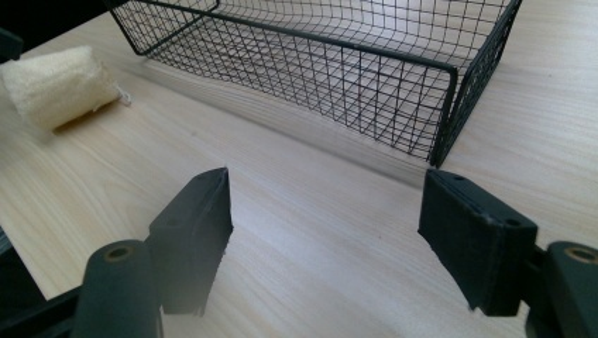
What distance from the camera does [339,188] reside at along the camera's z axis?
0.686 ft

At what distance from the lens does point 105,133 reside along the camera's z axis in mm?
295

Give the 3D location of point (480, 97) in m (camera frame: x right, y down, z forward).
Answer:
(0.146, -0.058, 0.243)

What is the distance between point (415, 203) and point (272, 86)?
178 mm

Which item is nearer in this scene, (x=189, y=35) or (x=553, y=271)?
(x=553, y=271)

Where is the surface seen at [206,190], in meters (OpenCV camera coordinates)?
(-0.025, 0.006, 0.084)

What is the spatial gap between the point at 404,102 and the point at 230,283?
193 mm

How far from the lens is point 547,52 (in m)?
0.264

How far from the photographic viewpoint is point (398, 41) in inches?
12.33

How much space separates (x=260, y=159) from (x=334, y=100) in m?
0.088

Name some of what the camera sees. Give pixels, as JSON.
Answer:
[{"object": "basket", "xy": [339, 69]}]

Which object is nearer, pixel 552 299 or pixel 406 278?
pixel 552 299

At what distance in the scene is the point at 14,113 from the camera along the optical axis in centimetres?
34.9

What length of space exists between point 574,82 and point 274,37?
0.292m

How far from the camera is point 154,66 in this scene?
1.201ft

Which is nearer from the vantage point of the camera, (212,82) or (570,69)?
(570,69)

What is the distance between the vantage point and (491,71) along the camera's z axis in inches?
9.94

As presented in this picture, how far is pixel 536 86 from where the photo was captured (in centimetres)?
24.1
